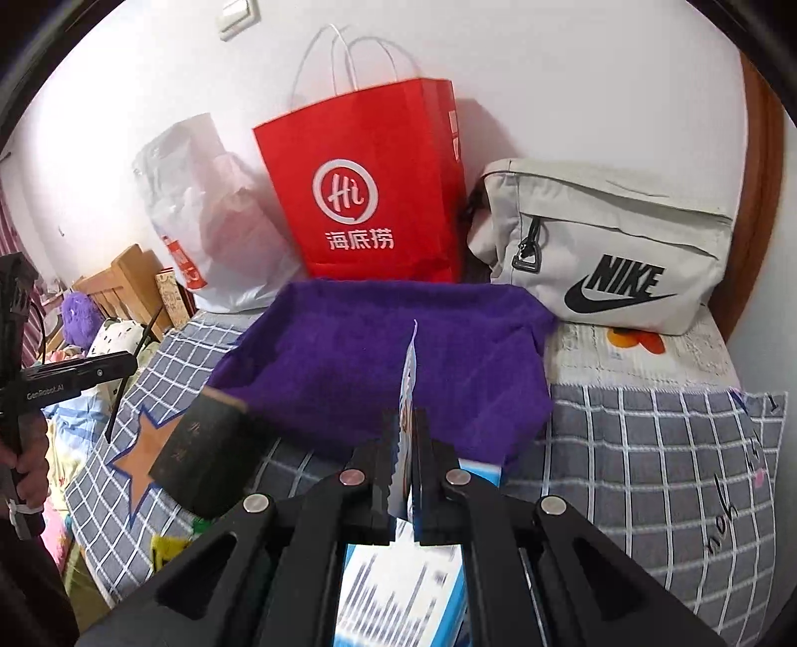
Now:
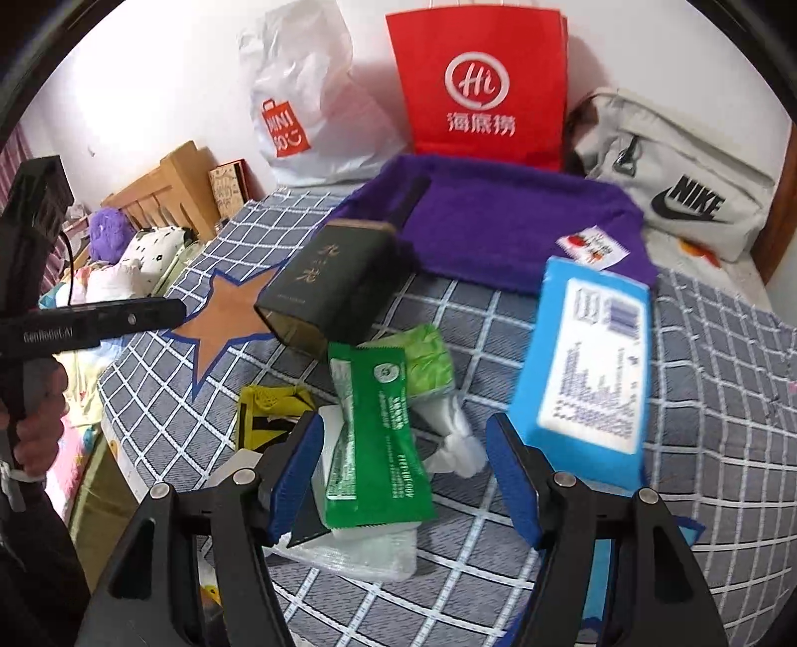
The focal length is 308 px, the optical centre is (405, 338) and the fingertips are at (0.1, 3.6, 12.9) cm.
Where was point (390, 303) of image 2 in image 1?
[258, 467]
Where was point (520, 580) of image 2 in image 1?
out of view
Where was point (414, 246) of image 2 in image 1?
[278, 409]
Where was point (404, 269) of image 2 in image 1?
[268, 434]
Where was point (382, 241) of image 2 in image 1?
[232, 418]
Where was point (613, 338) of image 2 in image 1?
[420, 553]
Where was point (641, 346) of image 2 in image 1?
[457, 560]
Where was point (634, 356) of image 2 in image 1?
[442, 572]
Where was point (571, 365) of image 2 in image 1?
[360, 579]
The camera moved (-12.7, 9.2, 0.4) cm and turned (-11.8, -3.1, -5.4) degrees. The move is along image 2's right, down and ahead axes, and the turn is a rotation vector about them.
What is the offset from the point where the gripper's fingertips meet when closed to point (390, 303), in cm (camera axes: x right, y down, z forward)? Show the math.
Match in image 1: (258, 467)
Lens distortion: too large to triangulate
Depth ≈ 28.5 cm
Right of the camera = (x - centre x) * depth / focal length = (390 - 405) * 28.5 / 308 = -1.4 cm
Down from the camera = (y - centre y) * depth / focal length = (303 - 338) * 28.5 / 308 = -3.2 cm
Offset = (right, down, depth) - fingertips = (-1.4, -3.2, 28.5) - (0.1, 3.6, 12.9) = (-1.5, -6.8, 15.6) cm
Would closing now pinch that exact spot? no
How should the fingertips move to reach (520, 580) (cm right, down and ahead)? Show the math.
Match in image 1: out of view, so can't triangulate
Depth ≈ 13.9 cm
Right of the camera ≈ 7.3 cm
Down from the camera ≈ 15.3 cm
Offset = (right, down, depth) - fingertips = (7.3, 15.3, 13.9) - (0.1, 3.6, 12.9) = (7.2, 11.7, 1.0) cm
Would closing now pinch that exact spot? no
